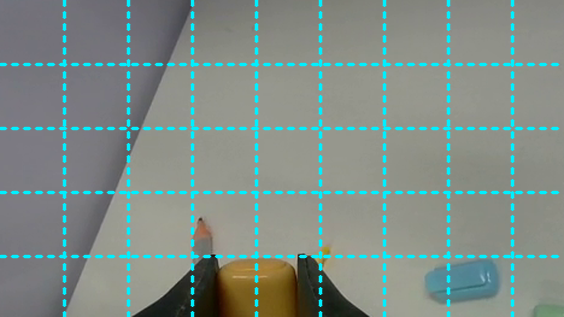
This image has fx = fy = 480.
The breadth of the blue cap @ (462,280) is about 2.5 cm.
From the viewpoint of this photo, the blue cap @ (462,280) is 31.2 cm away.
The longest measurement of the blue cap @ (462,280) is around 4.6 cm.
